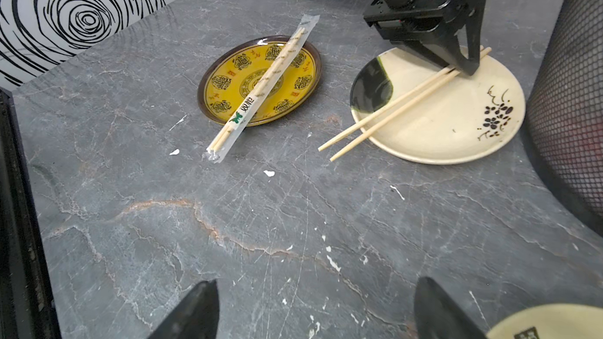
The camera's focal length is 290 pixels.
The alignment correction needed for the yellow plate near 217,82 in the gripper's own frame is 5.0 in left and 1.2 in down.
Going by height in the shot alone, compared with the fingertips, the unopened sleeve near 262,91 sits higher.
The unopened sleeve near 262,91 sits 9.6 in from the gripper's fingertips.
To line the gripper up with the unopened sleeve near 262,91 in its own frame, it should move 2.3 in left and 0.9 in down.
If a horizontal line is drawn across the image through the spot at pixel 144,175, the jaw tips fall below it.
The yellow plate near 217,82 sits 12.5 in from the gripper's fingertips.
